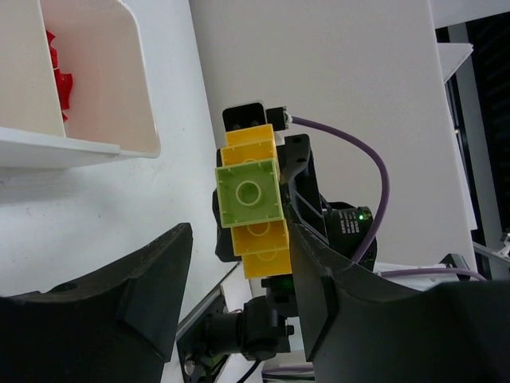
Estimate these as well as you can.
**Question:** If a horizontal line swept up the image from its bottom edge, which would it touch first, the green brick @ [249, 187] or the yellow brick @ [269, 263]?
**Answer:** The yellow brick

**Question:** Trimming the picture strip by strip from its bottom, does the yellow brick @ [269, 263] survive longer than the green brick @ [249, 187]?
**Answer:** No

